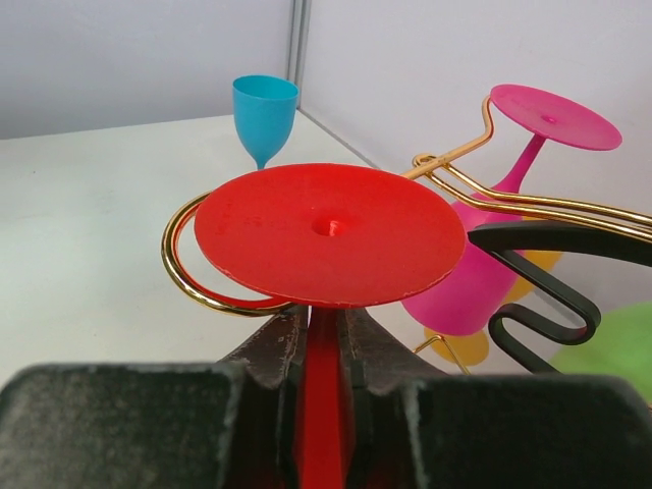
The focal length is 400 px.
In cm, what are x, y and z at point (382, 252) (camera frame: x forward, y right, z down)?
(10.6, 1.4, 0.2)

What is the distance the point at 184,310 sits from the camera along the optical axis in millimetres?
424

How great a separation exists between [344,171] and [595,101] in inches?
17.38

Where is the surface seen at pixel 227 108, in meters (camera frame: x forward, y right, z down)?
(0.868, -0.222, -0.297)

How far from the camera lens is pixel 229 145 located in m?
0.72

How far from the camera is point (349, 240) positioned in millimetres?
110

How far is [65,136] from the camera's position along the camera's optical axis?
2.147ft

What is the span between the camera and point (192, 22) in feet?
2.38

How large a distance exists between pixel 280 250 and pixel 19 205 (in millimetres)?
561

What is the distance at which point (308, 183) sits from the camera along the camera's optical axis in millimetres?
133

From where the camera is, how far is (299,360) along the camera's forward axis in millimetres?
82

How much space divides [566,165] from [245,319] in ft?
1.40

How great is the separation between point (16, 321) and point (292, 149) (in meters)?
0.50

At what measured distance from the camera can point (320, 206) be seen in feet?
0.40

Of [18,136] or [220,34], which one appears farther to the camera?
[220,34]

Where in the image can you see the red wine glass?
(329, 232)

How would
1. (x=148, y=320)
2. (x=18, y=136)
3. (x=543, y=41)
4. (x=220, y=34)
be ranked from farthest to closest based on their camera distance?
(x=220, y=34), (x=18, y=136), (x=543, y=41), (x=148, y=320)

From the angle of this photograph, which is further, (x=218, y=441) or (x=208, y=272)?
(x=208, y=272)
